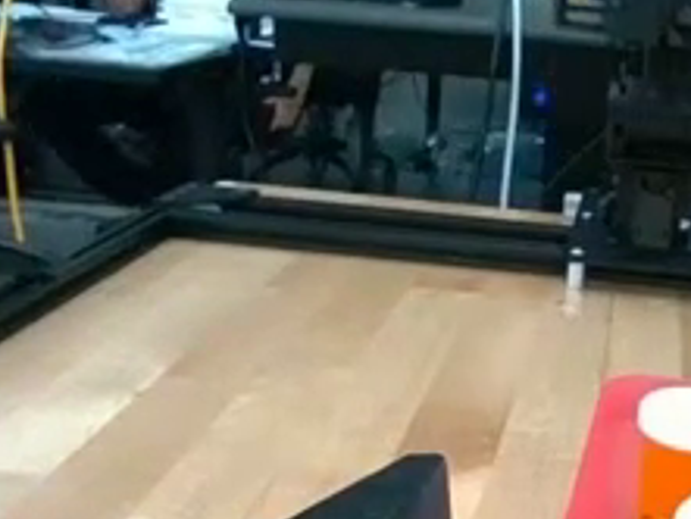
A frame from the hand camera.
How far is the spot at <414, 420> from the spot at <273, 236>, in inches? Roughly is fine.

12 in or so.

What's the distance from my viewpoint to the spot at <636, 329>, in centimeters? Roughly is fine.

65 cm.

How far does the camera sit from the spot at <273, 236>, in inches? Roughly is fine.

Roughly 32 in from the viewpoint.

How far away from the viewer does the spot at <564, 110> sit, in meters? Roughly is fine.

Maybe 1.05 m.

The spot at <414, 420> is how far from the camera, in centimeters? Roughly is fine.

Maybe 53 cm.

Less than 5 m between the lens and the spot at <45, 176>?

Yes.

